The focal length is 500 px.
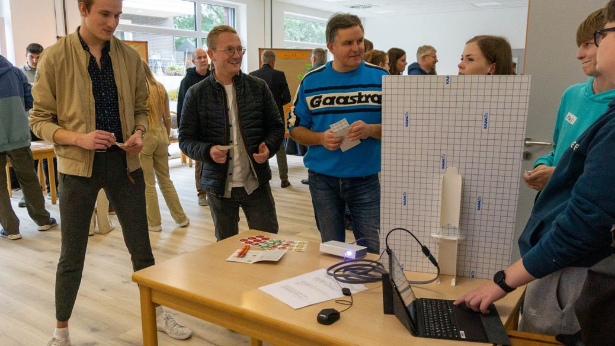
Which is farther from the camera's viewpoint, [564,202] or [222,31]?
[222,31]

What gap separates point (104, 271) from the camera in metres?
3.35

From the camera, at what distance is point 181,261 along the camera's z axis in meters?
1.62

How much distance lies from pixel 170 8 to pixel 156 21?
473mm

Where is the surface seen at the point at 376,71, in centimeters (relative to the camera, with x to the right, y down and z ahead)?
(30, -44, 220)

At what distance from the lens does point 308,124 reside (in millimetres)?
2289

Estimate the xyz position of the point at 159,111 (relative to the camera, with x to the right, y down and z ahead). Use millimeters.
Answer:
(-1271, -528, 4227)

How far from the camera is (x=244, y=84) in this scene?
2.42m

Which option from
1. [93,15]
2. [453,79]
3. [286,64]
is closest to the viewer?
[453,79]

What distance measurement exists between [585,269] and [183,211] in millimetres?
4191

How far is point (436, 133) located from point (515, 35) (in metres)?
13.2

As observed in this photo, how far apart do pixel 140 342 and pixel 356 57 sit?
1.71 metres

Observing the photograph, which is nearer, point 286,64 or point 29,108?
point 29,108

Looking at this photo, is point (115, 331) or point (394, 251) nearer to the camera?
point (394, 251)

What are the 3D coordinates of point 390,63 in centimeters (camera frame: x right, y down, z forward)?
(78, -103, 473)

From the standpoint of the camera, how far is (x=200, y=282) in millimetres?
1442

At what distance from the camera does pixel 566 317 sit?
1249 mm

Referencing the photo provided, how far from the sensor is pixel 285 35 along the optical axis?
12.5 meters

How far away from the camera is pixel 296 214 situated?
16.1ft

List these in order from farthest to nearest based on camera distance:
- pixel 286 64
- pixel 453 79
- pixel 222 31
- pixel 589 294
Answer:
pixel 286 64 → pixel 222 31 → pixel 453 79 → pixel 589 294

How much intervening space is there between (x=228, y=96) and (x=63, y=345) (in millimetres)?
1398

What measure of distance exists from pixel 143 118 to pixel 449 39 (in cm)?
1297

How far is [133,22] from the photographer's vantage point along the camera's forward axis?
8.72m
